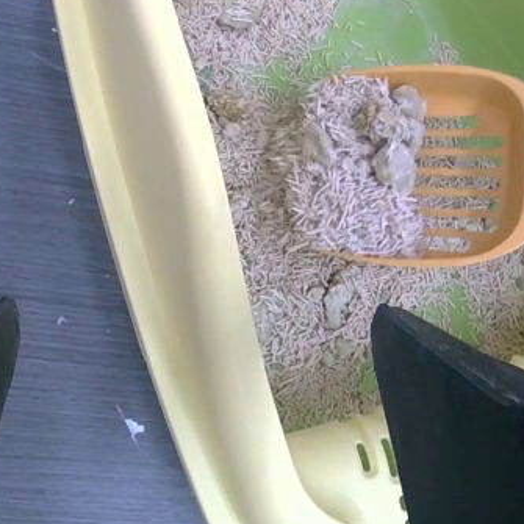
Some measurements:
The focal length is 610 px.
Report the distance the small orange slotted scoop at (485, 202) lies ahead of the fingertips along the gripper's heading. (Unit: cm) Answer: 11.7
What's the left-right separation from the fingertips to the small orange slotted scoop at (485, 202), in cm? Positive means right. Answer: 13.6
